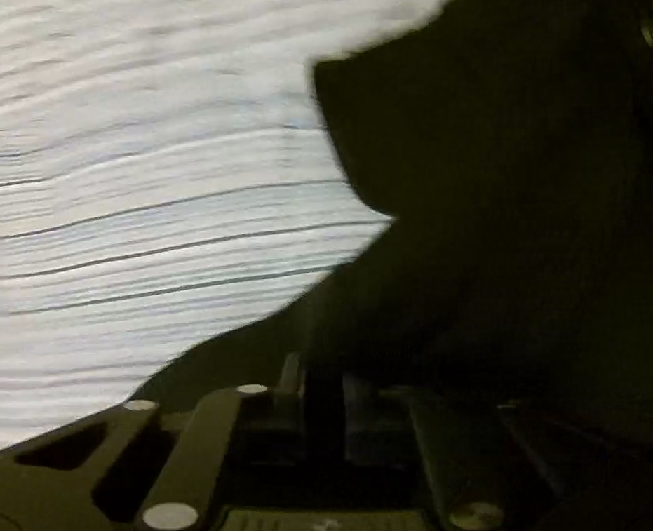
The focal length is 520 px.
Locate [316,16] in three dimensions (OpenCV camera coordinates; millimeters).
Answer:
(-5, -132, 256)

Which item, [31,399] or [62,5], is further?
[62,5]

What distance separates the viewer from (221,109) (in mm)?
251

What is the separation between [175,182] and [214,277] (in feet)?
0.168

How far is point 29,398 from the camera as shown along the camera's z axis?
21.2cm

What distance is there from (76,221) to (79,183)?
0.78 inches

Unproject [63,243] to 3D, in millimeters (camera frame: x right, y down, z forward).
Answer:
(-128, -10, 232)

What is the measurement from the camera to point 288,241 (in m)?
0.235

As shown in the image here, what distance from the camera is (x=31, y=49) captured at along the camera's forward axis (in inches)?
10.25

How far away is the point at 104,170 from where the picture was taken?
0.241 meters

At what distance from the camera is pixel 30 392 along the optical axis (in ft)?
0.699

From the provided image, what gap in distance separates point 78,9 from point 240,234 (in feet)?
0.605

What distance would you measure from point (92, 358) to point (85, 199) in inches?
3.07

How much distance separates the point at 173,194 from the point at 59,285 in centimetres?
7.2

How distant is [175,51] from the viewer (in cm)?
25.8

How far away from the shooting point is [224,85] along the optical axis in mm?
254

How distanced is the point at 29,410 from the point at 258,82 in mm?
197

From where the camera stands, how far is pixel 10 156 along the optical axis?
9.59 inches

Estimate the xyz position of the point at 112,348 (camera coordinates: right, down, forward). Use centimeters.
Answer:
(-9.6, 3.8, 22.0)
